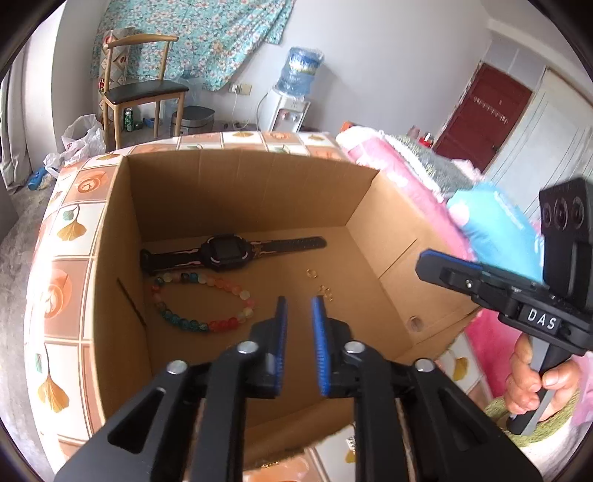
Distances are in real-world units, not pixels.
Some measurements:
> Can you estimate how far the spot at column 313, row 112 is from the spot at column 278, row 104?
approximately 0.49 meters
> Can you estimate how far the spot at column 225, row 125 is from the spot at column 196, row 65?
approximately 0.55 meters
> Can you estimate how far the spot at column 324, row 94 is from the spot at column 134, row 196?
approximately 1.96 meters
